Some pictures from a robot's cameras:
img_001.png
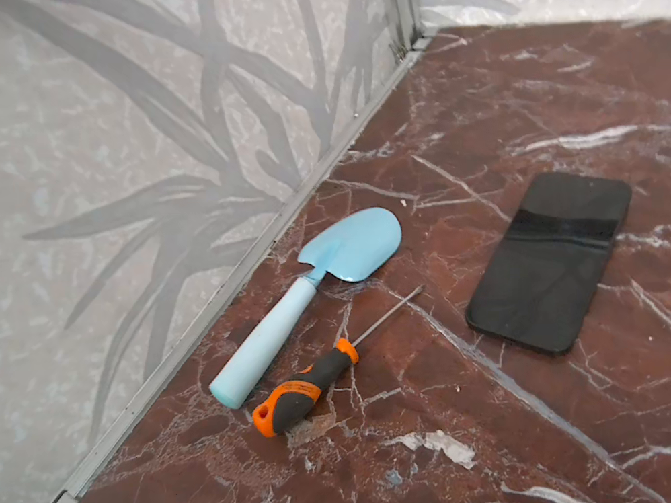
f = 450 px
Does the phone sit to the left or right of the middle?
right
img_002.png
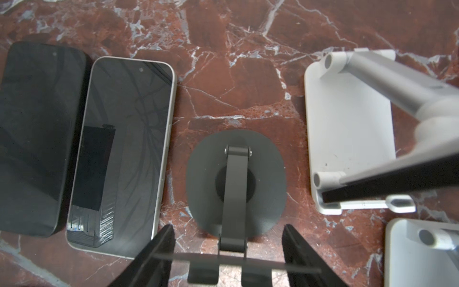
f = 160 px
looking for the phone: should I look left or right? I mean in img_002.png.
left
